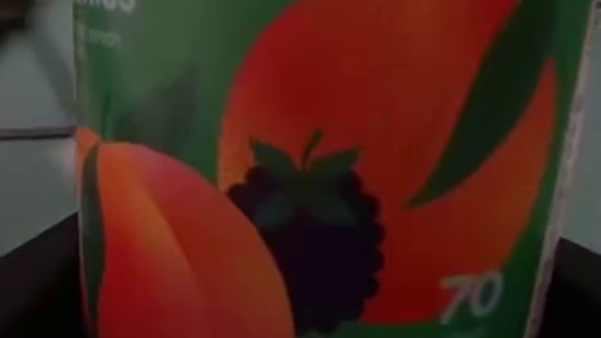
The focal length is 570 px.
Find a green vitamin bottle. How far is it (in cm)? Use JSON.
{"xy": [325, 105], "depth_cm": 5.4}
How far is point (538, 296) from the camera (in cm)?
6.6
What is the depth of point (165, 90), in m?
0.057
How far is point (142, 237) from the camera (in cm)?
6.2
